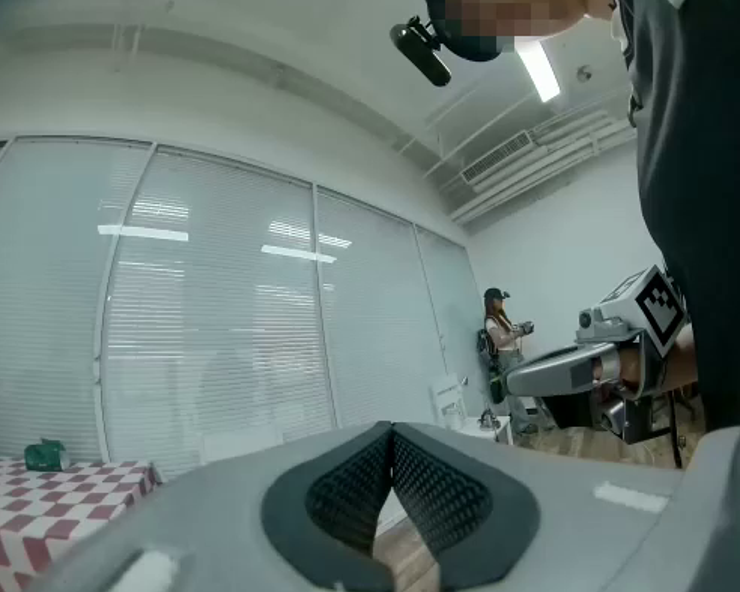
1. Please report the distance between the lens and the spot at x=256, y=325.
Roughly 3 feet from the viewpoint.
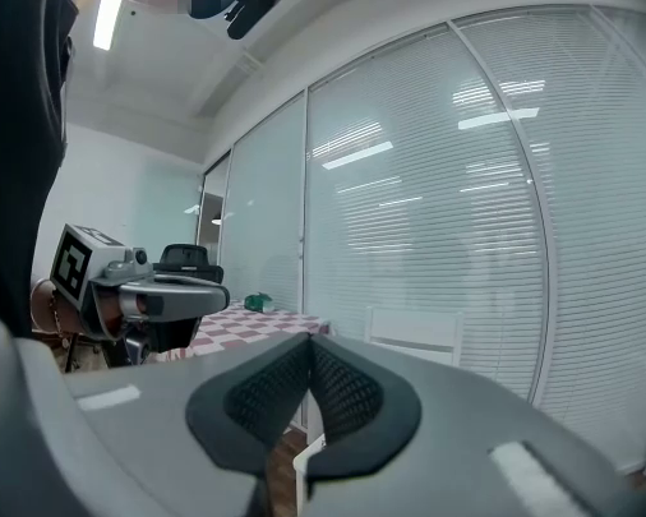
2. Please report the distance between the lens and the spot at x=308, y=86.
Roughly 4 feet from the viewpoint.
